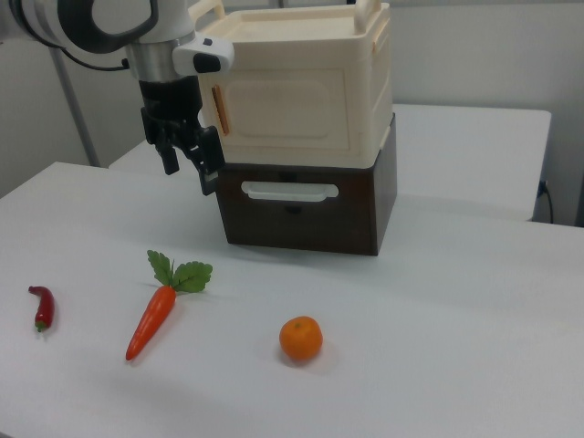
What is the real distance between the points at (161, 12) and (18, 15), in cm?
15.3
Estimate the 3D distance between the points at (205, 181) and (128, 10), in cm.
25.0
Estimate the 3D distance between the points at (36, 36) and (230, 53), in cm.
22.3
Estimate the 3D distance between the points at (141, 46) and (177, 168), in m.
0.224
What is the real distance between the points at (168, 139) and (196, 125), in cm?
6.2
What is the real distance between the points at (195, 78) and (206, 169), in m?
0.117
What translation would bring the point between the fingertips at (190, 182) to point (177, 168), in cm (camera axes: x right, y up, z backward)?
-2.5, 2.3, -2.9
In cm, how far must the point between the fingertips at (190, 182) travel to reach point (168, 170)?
4.5
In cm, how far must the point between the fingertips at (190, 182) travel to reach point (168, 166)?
4.6
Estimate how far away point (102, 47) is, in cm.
59.4
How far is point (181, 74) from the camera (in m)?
0.681
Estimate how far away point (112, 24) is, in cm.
57.8
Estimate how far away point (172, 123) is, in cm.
74.7
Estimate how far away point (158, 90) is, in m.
0.692
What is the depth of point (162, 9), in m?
0.635
